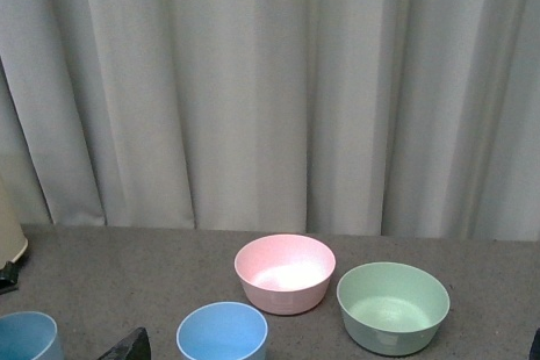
Quick one: is the green bowl at (x=394, y=303) under 15cm wide? Write 1 for yes and 0 for no.
1

Tell me the distance from the camera to the green bowl at (x=394, y=303). Roughly is fine.
55cm

